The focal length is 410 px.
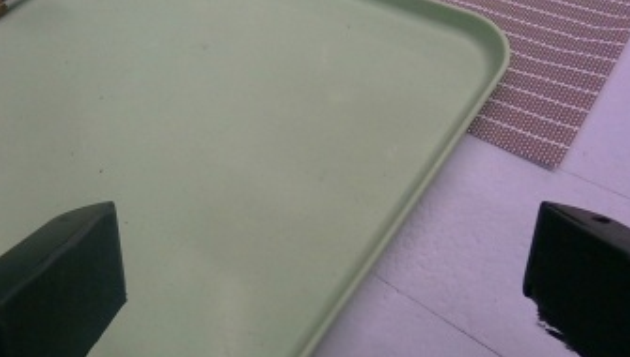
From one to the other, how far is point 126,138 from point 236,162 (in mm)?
70

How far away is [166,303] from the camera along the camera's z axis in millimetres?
176

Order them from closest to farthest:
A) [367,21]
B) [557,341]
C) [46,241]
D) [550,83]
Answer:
[46,241] < [557,341] < [550,83] < [367,21]

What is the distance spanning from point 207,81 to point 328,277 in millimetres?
141

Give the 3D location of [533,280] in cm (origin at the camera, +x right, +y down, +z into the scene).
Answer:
(4.7, 2.2, 9.1)

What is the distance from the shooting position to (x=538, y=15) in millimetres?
252

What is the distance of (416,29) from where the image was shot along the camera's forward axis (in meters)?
0.249

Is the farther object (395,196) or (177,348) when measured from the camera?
(395,196)

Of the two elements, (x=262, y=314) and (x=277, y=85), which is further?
(x=277, y=85)

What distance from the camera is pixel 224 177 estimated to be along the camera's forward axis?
209mm

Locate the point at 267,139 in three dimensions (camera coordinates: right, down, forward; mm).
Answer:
(-26, -21, 219)

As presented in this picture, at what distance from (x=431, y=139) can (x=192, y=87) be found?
14.1 cm

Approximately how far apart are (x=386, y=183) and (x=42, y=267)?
0.160 metres

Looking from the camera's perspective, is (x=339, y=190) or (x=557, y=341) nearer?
(x=557, y=341)

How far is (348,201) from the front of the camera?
0.196m

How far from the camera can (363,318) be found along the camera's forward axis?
170 mm

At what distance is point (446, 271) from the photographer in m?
0.178

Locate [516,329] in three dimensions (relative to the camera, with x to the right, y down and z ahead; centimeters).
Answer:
(7.9, 6.0, 16.5)

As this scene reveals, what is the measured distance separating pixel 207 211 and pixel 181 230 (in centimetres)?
1.6

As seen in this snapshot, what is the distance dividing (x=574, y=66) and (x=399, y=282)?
0.511 feet

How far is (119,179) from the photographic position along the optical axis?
21.4 centimetres

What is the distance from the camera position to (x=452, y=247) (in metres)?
0.183

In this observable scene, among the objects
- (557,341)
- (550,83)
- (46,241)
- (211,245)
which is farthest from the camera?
(550,83)
